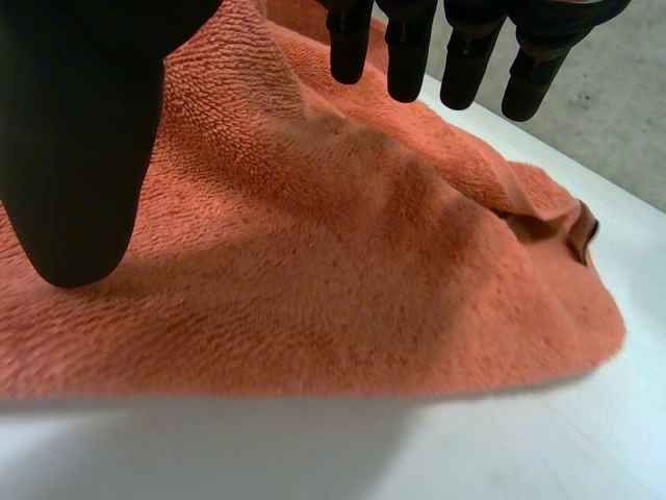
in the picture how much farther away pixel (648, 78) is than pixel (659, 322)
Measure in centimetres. 27.3
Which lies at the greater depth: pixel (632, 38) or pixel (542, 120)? pixel (542, 120)
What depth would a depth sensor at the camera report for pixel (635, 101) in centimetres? 53.8
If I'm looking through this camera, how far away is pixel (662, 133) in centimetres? 53.0
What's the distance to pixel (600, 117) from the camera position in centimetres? 56.5
